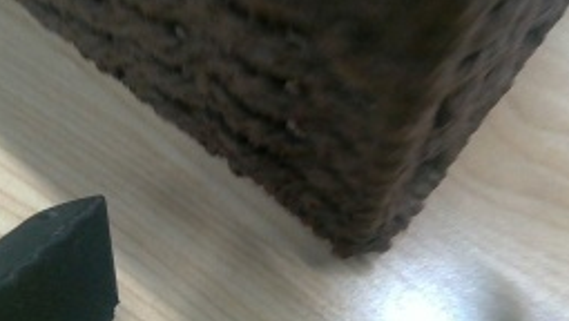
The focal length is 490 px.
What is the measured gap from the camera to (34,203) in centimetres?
13.0

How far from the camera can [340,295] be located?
0.116 m

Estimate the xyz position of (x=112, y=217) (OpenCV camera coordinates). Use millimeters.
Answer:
(-44, 15, 127)

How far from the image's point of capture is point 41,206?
0.421 feet

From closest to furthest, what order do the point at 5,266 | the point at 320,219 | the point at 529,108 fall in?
the point at 5,266
the point at 320,219
the point at 529,108

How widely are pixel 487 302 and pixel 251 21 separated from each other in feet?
0.290

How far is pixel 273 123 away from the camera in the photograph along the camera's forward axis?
0.091 meters

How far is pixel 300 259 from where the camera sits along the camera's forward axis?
12.0 cm

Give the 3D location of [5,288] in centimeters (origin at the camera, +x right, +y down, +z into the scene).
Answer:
(-3.4, 1.6, 6.0)

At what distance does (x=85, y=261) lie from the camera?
0.258 ft

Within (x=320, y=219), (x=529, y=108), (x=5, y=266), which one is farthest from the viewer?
(x=529, y=108)

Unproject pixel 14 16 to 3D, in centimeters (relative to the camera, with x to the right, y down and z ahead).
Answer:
(-8.7, -4.6, 16.2)

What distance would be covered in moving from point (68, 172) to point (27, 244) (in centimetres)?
6.9

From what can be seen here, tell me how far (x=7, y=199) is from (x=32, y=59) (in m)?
0.048

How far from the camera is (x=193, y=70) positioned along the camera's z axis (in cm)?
9.8

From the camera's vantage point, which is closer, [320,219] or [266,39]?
[266,39]

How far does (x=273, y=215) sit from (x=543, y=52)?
9.8 centimetres

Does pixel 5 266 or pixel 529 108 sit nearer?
pixel 5 266

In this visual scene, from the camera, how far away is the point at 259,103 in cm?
8.8

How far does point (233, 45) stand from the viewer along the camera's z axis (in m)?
0.079

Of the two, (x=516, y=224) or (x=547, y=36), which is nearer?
(x=516, y=224)

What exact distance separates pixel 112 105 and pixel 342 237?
7.9 cm

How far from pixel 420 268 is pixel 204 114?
6.5 cm
